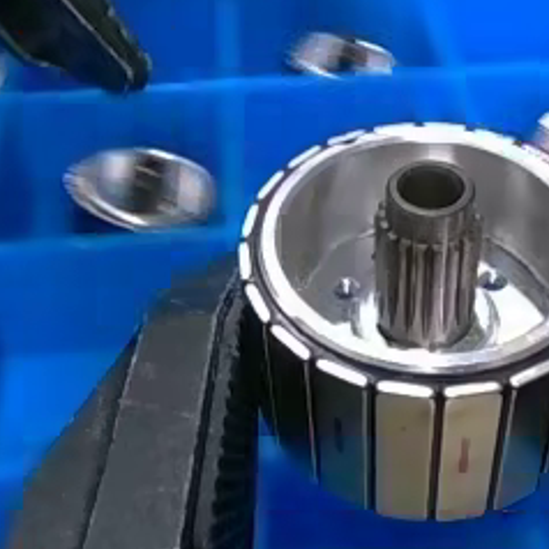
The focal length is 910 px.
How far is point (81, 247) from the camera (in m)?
0.168
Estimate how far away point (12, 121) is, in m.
0.202
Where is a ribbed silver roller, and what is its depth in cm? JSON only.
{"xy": [427, 305], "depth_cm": 8.1}
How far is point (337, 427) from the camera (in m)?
0.080
